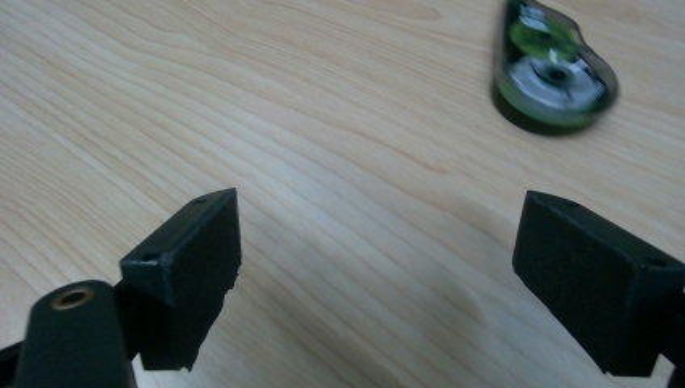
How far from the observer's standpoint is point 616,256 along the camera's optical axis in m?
0.065

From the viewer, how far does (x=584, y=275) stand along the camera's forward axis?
0.237ft

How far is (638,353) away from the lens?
2.55 inches

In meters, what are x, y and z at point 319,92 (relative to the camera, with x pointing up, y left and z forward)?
(0.046, 0.010, 0.161)

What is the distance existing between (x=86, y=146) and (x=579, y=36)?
0.223 m

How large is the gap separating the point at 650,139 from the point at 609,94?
0.028m

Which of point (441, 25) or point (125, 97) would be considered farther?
point (441, 25)

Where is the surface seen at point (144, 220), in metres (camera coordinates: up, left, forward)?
(-0.010, 0.072, 0.128)

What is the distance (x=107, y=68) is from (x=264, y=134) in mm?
91

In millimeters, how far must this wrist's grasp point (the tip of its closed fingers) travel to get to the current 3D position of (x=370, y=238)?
16

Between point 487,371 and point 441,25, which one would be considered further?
point 441,25

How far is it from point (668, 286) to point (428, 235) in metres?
0.070

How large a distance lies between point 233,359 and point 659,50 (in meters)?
0.243

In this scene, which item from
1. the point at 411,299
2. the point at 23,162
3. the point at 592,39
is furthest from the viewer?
the point at 592,39

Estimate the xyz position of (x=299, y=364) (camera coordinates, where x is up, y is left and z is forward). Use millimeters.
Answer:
(-51, 13, 104)

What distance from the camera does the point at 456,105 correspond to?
158 mm

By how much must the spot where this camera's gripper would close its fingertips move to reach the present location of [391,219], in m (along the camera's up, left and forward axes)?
(-0.003, -0.009, 0.017)

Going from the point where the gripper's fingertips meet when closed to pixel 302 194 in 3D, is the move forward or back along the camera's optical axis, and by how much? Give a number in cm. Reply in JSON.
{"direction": "forward", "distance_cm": 2.1}

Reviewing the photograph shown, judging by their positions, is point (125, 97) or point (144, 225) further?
point (125, 97)

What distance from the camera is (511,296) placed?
115 millimetres

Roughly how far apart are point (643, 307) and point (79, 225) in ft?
0.533

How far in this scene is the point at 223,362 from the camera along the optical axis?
4.11 inches

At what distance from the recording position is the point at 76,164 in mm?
140

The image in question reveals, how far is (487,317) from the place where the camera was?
11.2 cm

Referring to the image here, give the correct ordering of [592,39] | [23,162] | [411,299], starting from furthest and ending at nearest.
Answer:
[592,39] > [23,162] > [411,299]

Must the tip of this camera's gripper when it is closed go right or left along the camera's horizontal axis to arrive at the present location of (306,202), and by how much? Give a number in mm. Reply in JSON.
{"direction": "left", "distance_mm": 22}

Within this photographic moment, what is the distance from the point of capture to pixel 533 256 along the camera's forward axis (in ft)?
0.287
